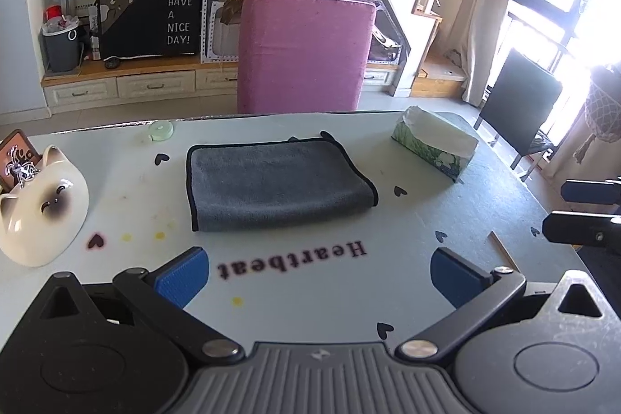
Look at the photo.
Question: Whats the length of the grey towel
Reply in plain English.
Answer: 29.7 cm.

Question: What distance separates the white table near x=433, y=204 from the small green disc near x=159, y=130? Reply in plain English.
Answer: About 53.5 cm apart.

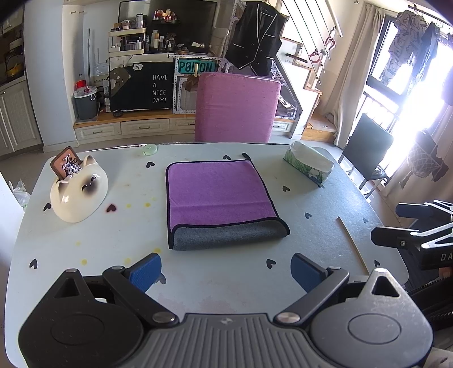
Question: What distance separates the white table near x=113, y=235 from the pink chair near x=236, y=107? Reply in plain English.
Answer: About 159.8 cm apart.

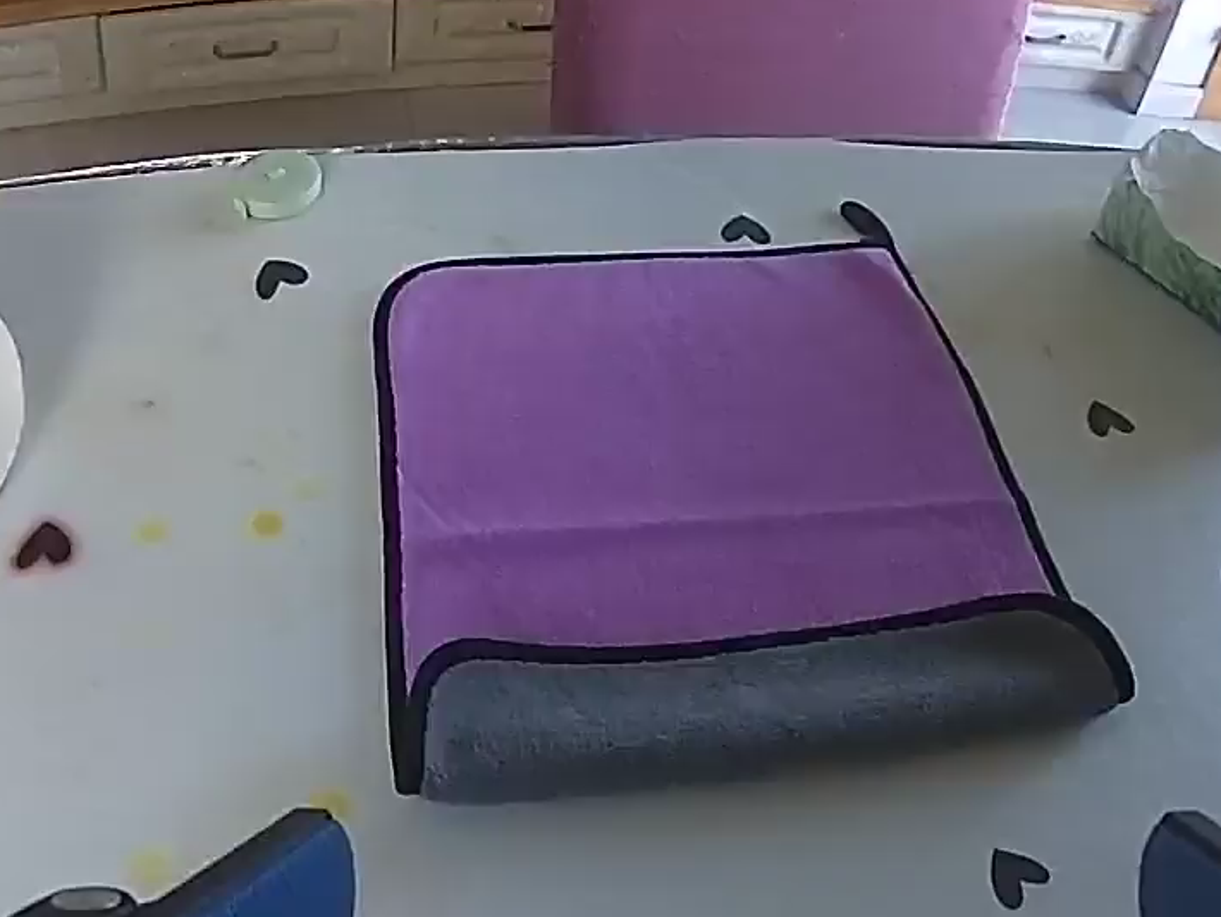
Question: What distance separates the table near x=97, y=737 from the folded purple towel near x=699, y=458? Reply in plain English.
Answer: About 29.0 cm apart.

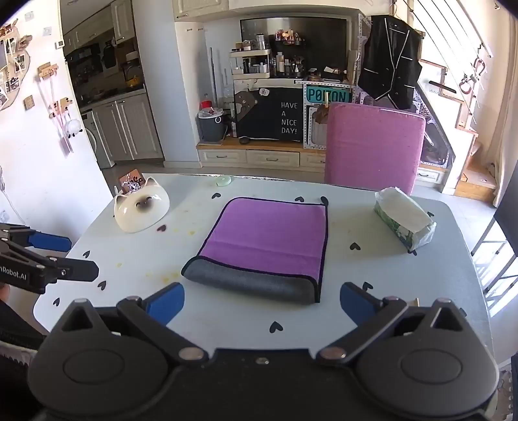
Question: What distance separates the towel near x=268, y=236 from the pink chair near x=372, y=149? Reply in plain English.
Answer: About 138.2 cm apart.

